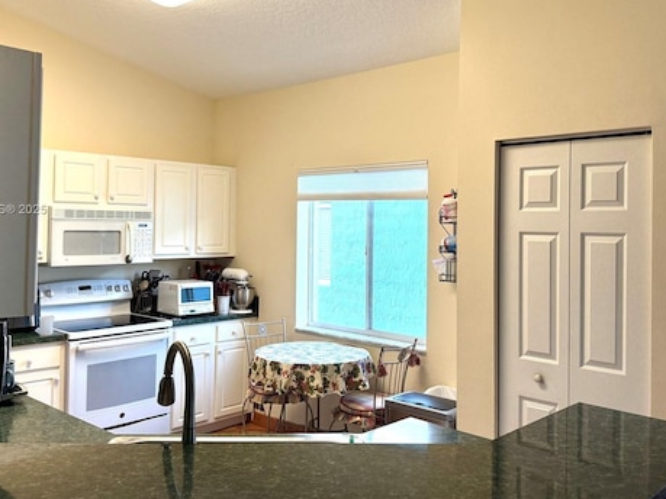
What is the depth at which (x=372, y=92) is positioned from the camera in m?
4.17

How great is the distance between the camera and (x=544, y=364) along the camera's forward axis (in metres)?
2.78

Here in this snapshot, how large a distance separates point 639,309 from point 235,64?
319 centimetres

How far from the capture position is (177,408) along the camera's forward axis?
14.9 feet

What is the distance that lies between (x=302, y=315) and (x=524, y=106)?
2597 millimetres

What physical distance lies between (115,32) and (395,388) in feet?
10.3

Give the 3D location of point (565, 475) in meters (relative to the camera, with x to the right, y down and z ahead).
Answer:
(0.37, 0.36, 1.00)

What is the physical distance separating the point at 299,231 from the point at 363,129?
0.98 m

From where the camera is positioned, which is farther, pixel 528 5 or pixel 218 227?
pixel 218 227

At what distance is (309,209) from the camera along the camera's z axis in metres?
4.71

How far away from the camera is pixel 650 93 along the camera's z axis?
2388 mm

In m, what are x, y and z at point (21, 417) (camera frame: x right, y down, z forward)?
(-1.11, 0.59, 2.17)

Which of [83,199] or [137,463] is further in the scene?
[83,199]

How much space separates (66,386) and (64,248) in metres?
0.90

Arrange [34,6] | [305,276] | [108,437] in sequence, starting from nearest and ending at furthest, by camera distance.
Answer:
[108,437] → [34,6] → [305,276]

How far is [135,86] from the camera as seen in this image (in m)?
4.81

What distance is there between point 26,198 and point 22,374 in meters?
2.55

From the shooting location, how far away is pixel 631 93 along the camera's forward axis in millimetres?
2433

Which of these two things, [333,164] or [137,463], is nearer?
[137,463]

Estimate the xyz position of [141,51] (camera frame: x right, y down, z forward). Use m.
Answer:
(-1.45, -1.50, 4.47)

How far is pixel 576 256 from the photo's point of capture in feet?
8.72

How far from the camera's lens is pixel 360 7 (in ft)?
10.7

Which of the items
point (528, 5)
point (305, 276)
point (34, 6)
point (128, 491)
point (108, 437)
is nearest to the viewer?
point (128, 491)
